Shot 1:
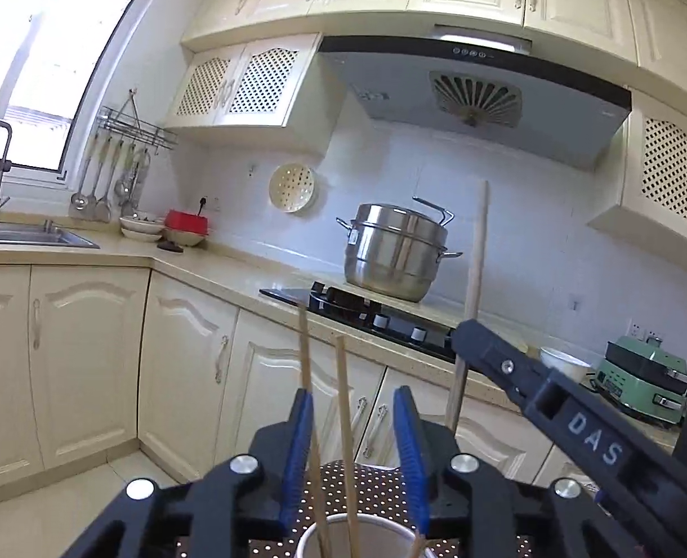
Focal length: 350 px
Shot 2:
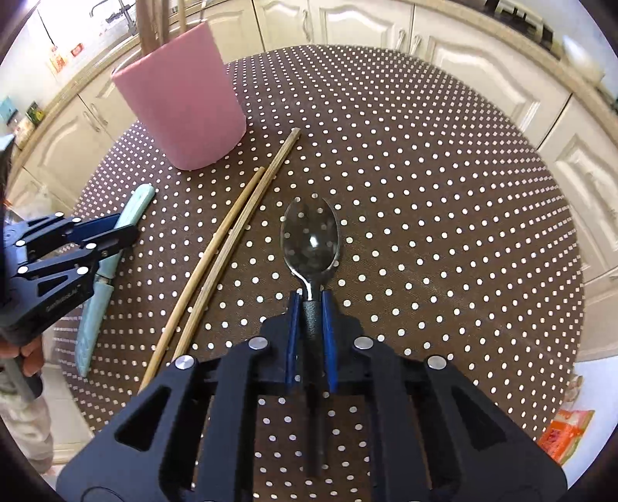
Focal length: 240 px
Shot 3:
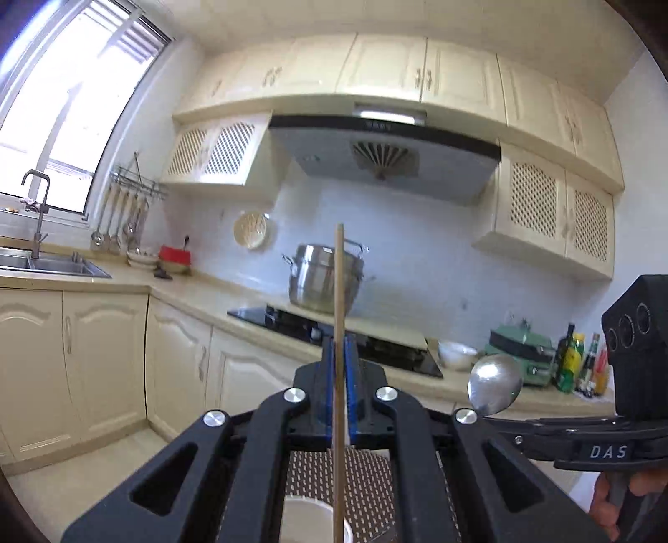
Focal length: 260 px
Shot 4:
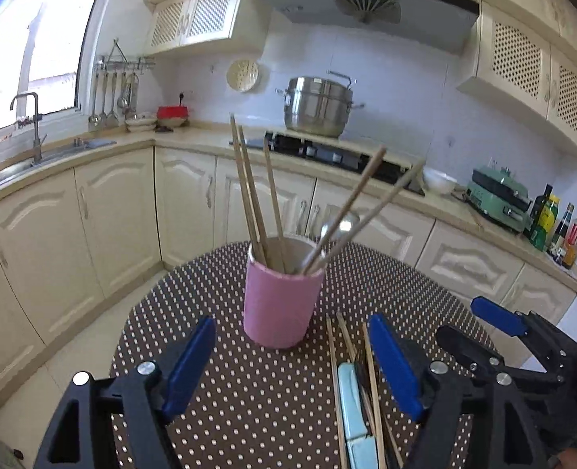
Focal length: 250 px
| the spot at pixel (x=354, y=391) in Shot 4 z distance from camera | 21.8 centimeters. |
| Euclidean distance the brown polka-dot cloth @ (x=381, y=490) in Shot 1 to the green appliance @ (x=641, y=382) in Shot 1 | 74.0 centimeters. |
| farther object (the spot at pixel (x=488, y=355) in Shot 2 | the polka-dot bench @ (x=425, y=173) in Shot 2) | The polka-dot bench @ (x=425, y=173) in Shot 2. |
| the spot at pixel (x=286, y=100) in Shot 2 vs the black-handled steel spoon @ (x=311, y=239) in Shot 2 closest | The black-handled steel spoon @ (x=311, y=239) in Shot 2. |
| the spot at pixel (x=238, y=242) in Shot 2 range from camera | 13.8 centimeters. |
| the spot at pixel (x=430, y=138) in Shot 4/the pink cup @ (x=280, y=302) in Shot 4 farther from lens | The spot at pixel (x=430, y=138) in Shot 4. |
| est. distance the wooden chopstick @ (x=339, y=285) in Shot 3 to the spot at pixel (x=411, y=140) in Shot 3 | 83.9 centimeters. |
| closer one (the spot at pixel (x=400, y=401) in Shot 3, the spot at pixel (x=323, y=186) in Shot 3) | The spot at pixel (x=400, y=401) in Shot 3. |
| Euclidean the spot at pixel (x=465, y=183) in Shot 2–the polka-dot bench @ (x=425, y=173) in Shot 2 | 3.2 centimeters. |
